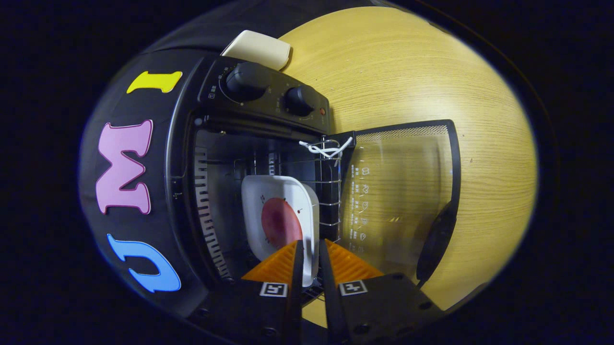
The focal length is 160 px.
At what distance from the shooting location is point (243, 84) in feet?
0.284

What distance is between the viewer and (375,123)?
0.187 m

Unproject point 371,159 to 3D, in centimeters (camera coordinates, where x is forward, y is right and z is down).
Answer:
(19.1, 7.7, -2.8)

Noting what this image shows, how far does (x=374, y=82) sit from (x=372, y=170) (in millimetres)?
151

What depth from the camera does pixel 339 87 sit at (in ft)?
0.688

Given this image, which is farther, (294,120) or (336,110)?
(336,110)

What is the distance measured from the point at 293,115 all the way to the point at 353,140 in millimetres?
71

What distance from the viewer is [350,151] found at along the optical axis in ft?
0.567

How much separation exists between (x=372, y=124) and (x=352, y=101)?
0.173 ft

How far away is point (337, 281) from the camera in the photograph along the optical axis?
73 mm

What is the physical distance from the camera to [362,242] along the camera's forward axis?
0.660 ft

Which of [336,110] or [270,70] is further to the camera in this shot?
[336,110]

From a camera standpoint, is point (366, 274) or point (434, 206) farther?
point (434, 206)

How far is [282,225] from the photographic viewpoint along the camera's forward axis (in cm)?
17.9

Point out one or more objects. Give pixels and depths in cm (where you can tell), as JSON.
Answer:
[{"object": "wooden table", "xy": [407, 67]}, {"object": "wire rack", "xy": [331, 192]}, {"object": "black toaster oven", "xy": [261, 98], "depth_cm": 11.2}, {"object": "white tie", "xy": [326, 152]}, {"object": "white square plate", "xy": [281, 189]}]

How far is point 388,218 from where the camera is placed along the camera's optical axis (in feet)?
0.587

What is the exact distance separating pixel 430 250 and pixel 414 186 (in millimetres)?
90

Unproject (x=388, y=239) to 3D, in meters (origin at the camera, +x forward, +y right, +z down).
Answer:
(0.178, 0.103, 0.093)
